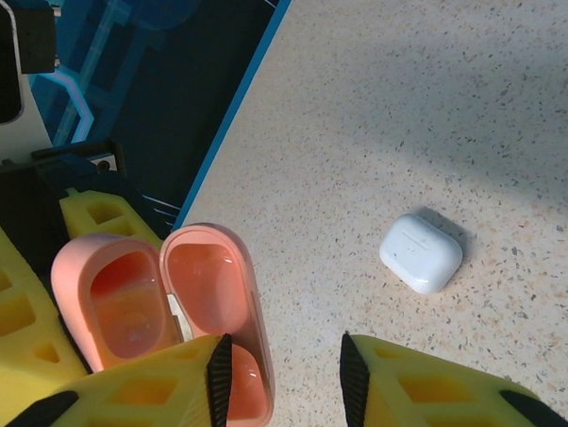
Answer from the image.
Tell me the distance between the pink case located at <204, 298> and the white case located at <420, 254>. Give it in millimetres. Digits only.
197
I need to know which of the pink case located at <204, 298> and the white case located at <420, 254> is farther from the camera.
white case
Say which is nearer to the lens: pixel <217, 333> or pixel <188, 127>.
pixel <217, 333>
I need to know which is nearer the camera, pixel <47, 179> or pixel <242, 196>.
pixel <47, 179>
please estimate depth for pixel <233, 147>
Give it in millimetres. Digits only.
616
Pixel <449, 284> and pixel <233, 147>: distance in millimetres? Digits only.
443
